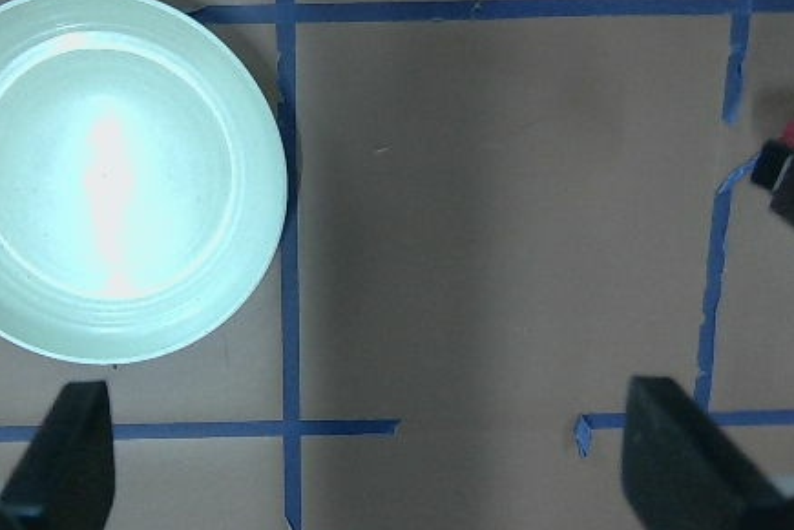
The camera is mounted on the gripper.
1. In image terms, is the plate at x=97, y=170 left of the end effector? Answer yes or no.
yes
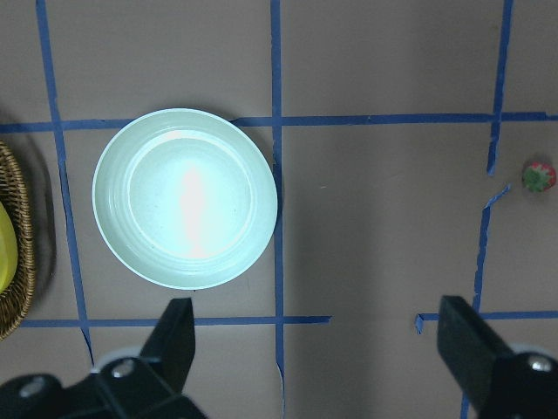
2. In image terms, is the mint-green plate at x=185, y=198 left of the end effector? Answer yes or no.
yes
